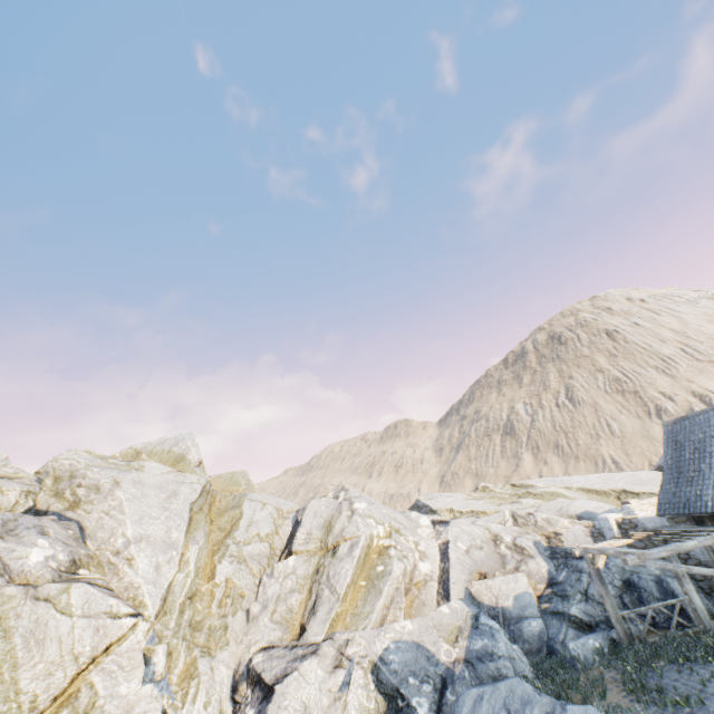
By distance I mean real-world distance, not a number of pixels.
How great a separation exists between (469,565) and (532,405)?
69500mm

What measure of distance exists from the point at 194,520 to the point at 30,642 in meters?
6.88

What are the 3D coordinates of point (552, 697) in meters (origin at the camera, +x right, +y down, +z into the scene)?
(5.20, 9.05, 9.48)

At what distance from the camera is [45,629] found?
10.7 metres

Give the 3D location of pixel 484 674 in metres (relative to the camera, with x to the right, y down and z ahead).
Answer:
(3.73, 9.28, 10.44)

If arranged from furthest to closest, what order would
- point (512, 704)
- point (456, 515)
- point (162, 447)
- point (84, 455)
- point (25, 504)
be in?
point (456, 515), point (162, 447), point (84, 455), point (25, 504), point (512, 704)

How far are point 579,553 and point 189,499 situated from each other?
1662cm

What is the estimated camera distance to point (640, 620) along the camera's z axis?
11727 mm

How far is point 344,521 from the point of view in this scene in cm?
1695

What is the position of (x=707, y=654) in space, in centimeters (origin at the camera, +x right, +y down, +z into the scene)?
(984, 833, 1001)

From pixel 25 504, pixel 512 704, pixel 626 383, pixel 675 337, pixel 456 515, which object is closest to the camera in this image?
pixel 512 704

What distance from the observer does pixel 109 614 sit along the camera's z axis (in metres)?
11.7

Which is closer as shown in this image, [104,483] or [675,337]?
[104,483]

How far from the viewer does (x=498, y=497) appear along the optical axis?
96.4 feet

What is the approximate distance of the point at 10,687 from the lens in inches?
379

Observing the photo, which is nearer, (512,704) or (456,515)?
(512,704)

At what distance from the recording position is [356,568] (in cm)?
1449

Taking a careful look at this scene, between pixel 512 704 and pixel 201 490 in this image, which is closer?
pixel 512 704

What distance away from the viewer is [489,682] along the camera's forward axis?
1018 cm

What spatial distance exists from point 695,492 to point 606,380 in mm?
67809

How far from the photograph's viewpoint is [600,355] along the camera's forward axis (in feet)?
251

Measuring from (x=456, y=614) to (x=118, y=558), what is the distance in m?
12.5

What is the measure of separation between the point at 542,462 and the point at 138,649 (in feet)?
216
